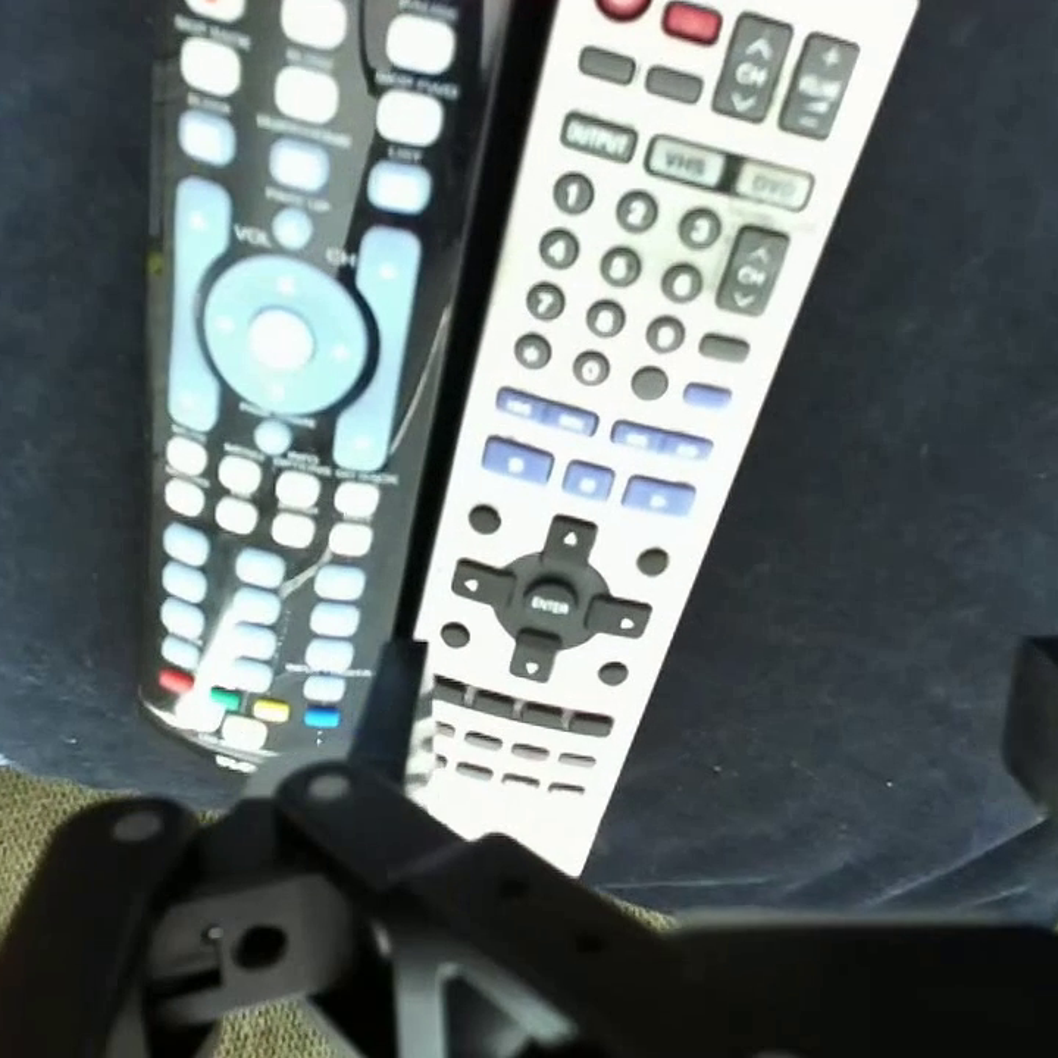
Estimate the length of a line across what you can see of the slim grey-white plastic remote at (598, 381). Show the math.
Actual size ≈ 5.1 cm
Endpoints: (480, 336), (749, 440)
Size in the image = √((749 − 480)² + (440 − 336)²) = 288 px
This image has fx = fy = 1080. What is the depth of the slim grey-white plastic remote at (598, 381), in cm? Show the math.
Depth = focal length × actual size ÷ size in the image = 1080 × 5.1 ÷ 288 = 19.1 cm
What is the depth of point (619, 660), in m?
0.218
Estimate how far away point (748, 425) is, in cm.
19.1
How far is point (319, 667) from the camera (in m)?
0.204
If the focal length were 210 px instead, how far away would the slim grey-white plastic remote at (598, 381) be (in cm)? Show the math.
Depth = focal length × actual size ÷ size in the image = 210 × 5.1 ÷ 288 = 3.7 cm
